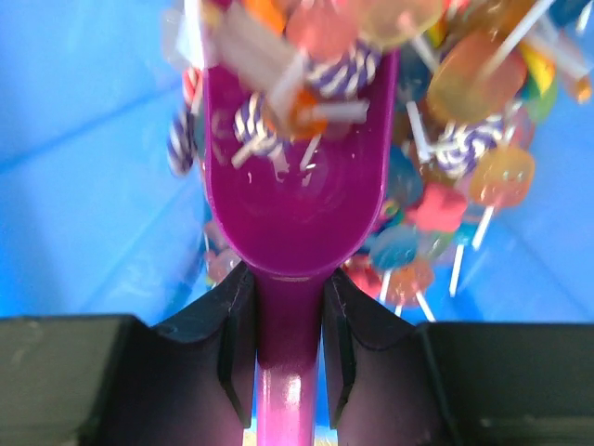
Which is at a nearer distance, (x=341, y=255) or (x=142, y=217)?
(x=341, y=255)

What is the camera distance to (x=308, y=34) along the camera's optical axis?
0.322 feet

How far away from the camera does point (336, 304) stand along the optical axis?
97 mm

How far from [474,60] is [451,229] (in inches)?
2.51

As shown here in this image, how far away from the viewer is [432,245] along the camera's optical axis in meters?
0.15

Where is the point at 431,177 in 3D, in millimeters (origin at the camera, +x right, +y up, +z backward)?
(48, 16, -130)

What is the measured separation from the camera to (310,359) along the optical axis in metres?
0.12

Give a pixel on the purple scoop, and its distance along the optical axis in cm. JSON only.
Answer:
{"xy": [297, 214], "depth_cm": 12.6}

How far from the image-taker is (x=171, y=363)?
48 mm

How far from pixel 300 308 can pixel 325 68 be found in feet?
0.23

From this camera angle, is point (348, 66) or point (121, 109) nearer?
point (348, 66)

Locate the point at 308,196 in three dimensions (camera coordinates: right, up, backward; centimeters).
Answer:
(0.4, 0.9, -12.7)

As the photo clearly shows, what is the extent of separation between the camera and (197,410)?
6.2 centimetres

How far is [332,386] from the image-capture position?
3.99 inches

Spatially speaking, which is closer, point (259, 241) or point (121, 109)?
point (259, 241)

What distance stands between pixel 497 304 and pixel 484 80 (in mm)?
136

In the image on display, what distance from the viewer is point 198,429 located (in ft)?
0.21

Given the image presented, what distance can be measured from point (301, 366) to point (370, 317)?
44 millimetres
